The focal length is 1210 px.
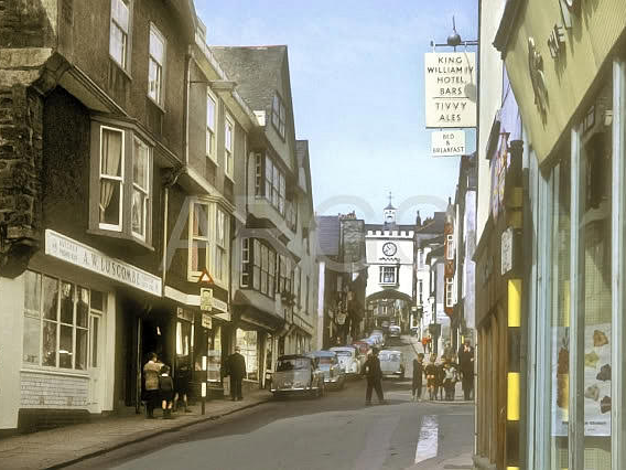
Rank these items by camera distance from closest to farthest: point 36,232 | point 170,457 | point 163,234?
point 170,457
point 36,232
point 163,234

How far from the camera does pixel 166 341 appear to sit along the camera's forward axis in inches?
1267

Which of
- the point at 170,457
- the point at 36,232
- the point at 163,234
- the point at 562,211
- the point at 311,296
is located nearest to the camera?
the point at 562,211

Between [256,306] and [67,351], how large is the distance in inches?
754

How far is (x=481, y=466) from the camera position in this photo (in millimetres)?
15003

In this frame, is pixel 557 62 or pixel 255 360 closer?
pixel 557 62

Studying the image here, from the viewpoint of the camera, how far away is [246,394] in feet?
138

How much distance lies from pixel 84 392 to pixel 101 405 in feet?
3.48

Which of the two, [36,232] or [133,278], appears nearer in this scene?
[36,232]

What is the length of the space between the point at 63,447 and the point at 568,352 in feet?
39.1

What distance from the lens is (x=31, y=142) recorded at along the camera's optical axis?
828 inches

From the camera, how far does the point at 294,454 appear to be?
733 inches

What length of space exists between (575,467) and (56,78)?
1558 cm

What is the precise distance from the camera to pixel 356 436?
2156 cm

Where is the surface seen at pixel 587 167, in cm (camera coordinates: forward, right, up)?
(774, 176, 43)

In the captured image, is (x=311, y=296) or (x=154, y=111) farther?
(x=311, y=296)

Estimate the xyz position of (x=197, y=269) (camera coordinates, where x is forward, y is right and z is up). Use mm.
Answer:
(34777, -3308, -997)

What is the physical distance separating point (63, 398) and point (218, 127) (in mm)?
14380

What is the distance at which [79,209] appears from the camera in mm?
24509

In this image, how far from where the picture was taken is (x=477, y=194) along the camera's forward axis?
18847 mm

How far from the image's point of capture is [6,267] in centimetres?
2049

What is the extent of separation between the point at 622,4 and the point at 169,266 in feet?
86.4

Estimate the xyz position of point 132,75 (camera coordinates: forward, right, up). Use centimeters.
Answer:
(2706, -403, 356)
